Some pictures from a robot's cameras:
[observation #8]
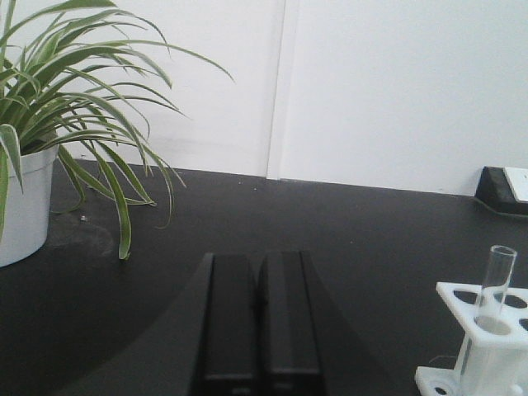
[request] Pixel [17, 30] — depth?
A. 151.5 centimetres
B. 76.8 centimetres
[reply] B
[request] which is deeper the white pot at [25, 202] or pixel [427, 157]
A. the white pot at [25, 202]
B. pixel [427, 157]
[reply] B
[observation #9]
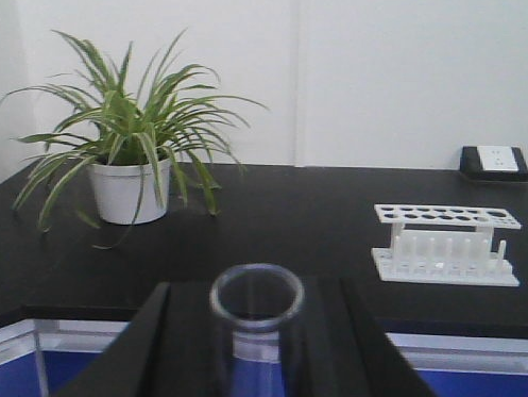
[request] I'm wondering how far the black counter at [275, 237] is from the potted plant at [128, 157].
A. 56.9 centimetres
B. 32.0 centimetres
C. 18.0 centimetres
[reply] B
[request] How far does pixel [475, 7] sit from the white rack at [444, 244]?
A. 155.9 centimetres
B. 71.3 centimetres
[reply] B
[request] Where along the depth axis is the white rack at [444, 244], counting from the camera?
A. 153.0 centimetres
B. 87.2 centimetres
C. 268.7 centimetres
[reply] B
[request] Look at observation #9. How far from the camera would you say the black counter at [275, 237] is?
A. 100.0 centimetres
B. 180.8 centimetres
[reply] A
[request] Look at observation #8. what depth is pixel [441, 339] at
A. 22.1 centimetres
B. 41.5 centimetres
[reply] B
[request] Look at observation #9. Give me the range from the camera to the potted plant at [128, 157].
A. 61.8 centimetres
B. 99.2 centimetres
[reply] B
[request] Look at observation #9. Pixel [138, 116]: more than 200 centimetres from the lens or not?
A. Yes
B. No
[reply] B
